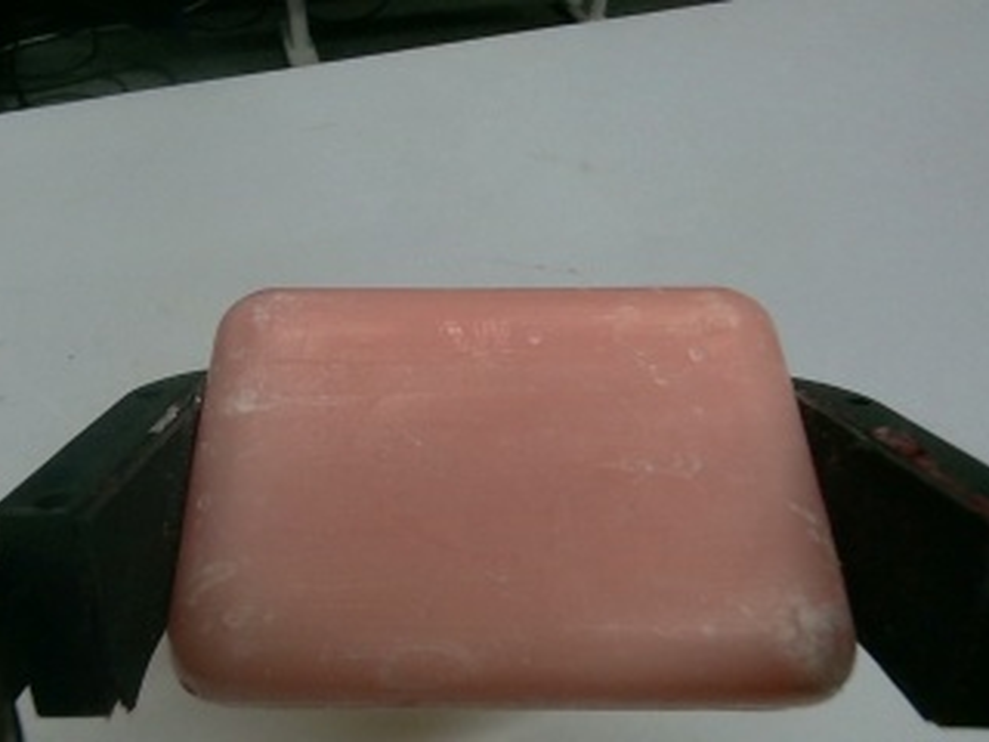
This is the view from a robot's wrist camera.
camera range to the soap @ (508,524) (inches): 2.8
